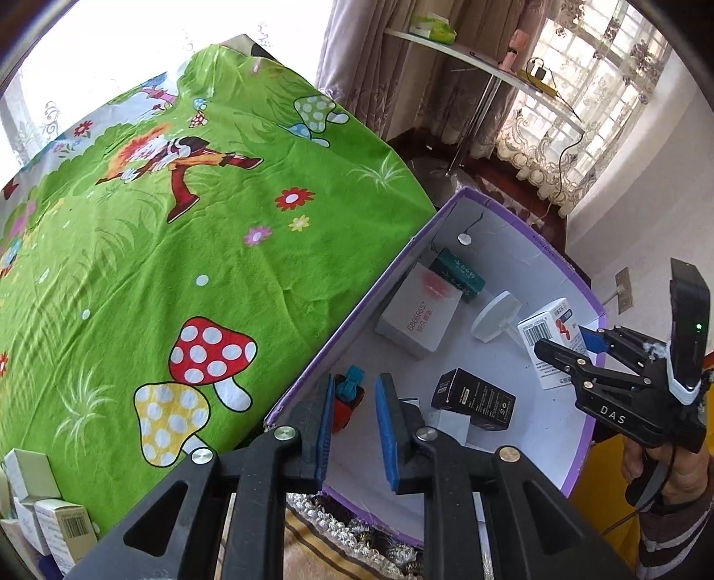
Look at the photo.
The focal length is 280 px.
Operator: Estimate how far from the lens the surface at x=184, y=236 is. Reply in plain English.
Robot: Looking through the camera, the surface at x=184, y=236 is about 194 millimeters away.
Operator: Estimate how far from the lens the surface at x=458, y=98 is. Reply in plain English.
Robot: Looking through the camera, the surface at x=458, y=98 is about 1039 millimeters away.
Operator: Estimate how far from the lens the surface at x=368, y=412 is. Reply in plain English.
Robot: Looking through the camera, the surface at x=368, y=412 is about 255 millimeters away.
Operator: Estimate how far from the lens the surface at x=172, y=292 is. Reply in plain English.
Robot: Looking through the camera, the surface at x=172, y=292 is about 173 millimeters away.
Operator: Estimate how far from the lens the surface at x=324, y=224 is. Reply in plain English.
Robot: Looking through the camera, the surface at x=324, y=224 is about 216 millimeters away.
Operator: Estimate how far from the lens the surface at x=130, y=189 is. Reply in plain English.
Robot: Looking through the camera, the surface at x=130, y=189 is about 212 millimeters away.
Operator: Estimate the distance between the camera and the surface at x=235, y=408. Reply in plain English.
Robot: In this image, the depth of the surface at x=235, y=408 is roughly 149 millimeters.
